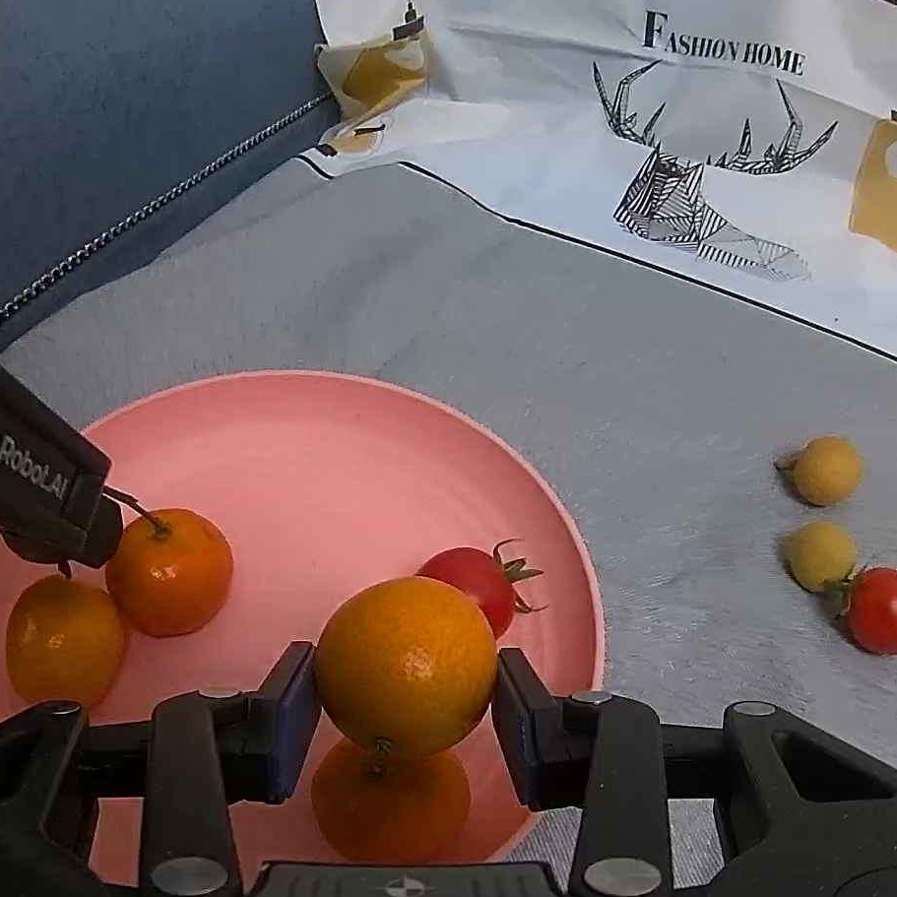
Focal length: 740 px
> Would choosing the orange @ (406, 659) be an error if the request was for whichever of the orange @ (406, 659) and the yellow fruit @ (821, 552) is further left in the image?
no
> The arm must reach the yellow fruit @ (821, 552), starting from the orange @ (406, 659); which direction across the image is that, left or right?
right
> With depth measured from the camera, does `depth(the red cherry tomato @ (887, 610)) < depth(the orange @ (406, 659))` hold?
no
